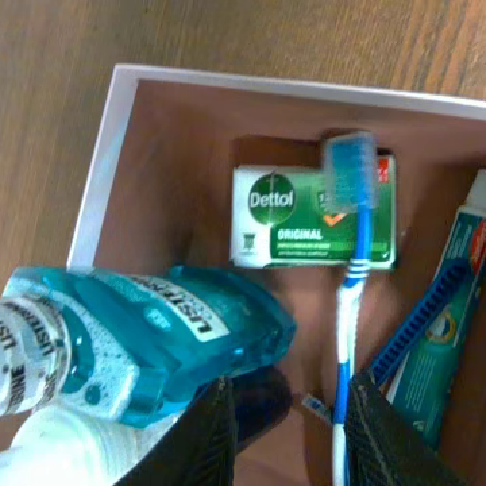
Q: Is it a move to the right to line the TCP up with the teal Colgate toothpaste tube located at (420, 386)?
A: yes
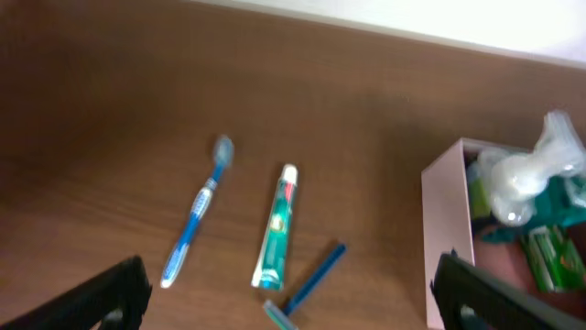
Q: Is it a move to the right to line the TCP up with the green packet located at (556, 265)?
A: yes
